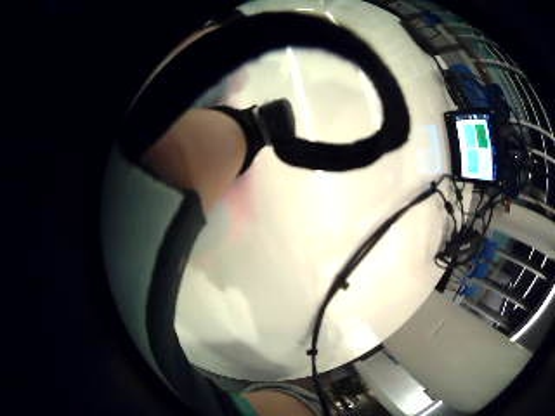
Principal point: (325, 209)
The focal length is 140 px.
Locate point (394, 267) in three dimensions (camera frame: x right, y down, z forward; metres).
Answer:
(0.097, 0.081, 0.173)

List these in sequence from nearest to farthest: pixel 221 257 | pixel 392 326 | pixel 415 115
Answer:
pixel 221 257
pixel 415 115
pixel 392 326

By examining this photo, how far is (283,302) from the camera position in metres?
0.113

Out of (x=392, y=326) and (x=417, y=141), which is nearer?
(x=417, y=141)

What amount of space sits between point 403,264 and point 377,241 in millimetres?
85

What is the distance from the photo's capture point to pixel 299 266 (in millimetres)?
114

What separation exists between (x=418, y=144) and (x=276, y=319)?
0.271 meters

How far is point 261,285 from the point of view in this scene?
3.97 inches

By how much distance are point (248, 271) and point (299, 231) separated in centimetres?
5.3

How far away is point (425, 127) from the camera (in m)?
0.152

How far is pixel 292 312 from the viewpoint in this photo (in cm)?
11.9

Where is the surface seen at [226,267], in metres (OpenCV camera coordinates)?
(-0.075, 0.044, 0.085)

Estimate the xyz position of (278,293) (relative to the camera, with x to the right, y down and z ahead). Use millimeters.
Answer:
(-42, 76, 109)

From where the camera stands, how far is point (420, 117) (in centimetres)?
14.4

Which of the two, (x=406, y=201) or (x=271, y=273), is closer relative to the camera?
(x=271, y=273)

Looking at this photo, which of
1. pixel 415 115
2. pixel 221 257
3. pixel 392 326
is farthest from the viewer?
pixel 392 326

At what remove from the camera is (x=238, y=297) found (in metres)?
0.094

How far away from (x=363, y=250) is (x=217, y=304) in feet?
0.510

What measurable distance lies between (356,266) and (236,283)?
4.56 inches

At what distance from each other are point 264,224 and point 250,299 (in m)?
0.073

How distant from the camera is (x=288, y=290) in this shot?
11.3cm

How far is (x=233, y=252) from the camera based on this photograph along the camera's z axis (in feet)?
0.284

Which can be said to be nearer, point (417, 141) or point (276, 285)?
point (276, 285)
